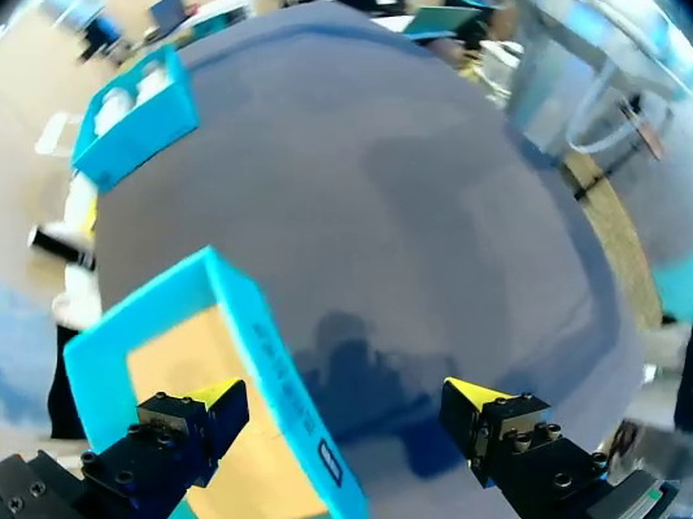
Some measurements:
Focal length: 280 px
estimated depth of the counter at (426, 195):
0.43 m.
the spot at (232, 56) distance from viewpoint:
0.62 m.
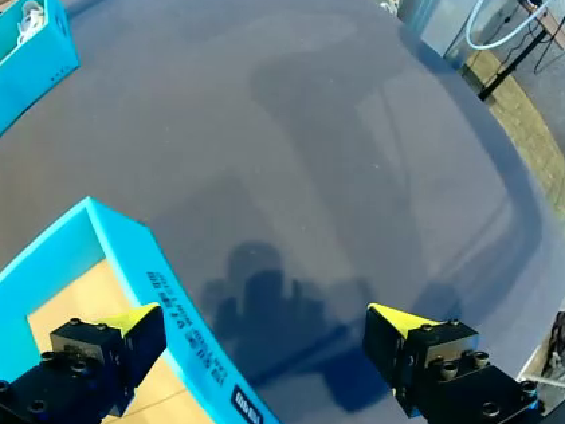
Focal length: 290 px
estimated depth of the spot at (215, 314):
0.34 m.
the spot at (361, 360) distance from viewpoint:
0.33 m.
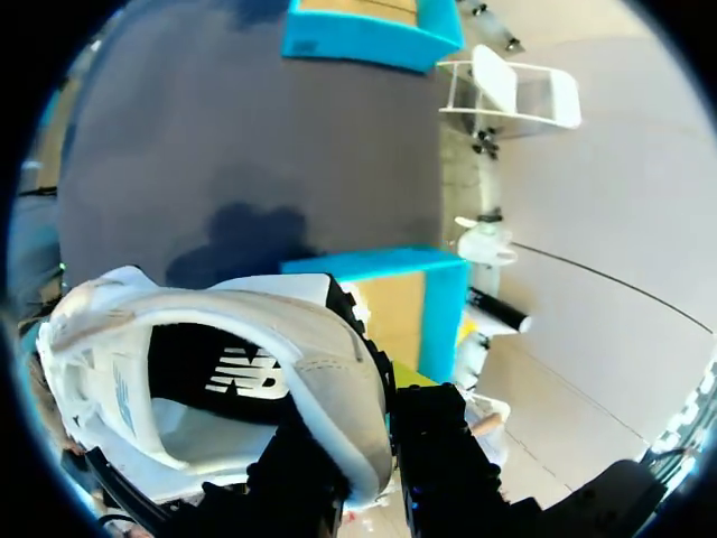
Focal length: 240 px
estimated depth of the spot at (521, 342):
1.50 m.
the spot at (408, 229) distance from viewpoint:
0.48 m.
